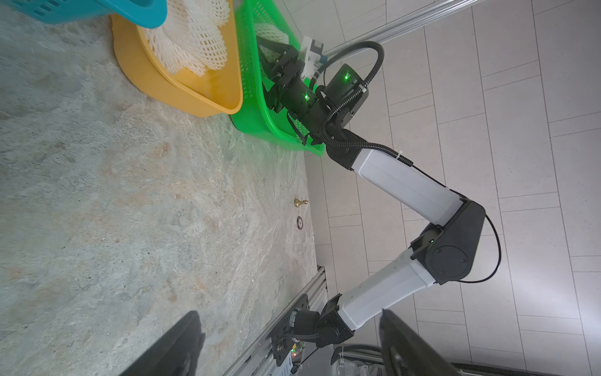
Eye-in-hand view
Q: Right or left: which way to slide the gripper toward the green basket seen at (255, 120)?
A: left
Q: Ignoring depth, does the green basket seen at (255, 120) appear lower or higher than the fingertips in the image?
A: higher
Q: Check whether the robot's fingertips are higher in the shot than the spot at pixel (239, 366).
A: yes
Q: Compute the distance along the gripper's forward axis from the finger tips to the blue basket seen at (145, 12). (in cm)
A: 14
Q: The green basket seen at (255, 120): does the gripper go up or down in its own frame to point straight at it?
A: up
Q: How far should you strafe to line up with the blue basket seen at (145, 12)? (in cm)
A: 11 to the left
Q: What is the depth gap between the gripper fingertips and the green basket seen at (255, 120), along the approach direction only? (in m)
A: 0.32
